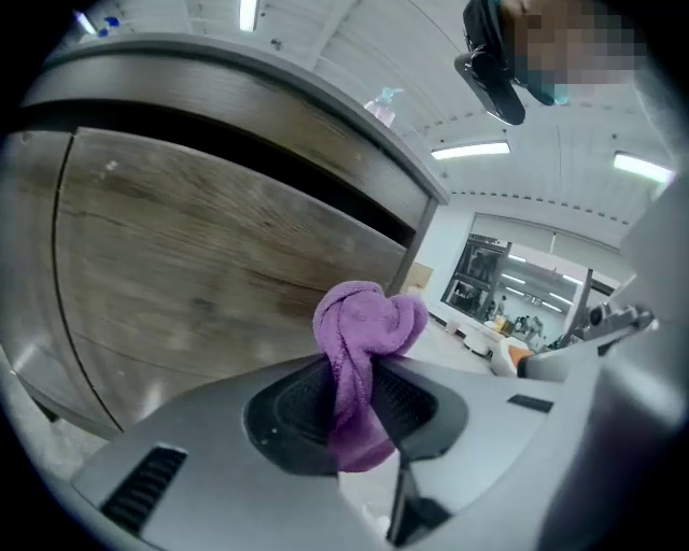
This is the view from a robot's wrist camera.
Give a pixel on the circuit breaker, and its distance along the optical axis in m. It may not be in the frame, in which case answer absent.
absent

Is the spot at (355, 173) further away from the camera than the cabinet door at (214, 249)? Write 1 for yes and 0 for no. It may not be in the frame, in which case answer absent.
1

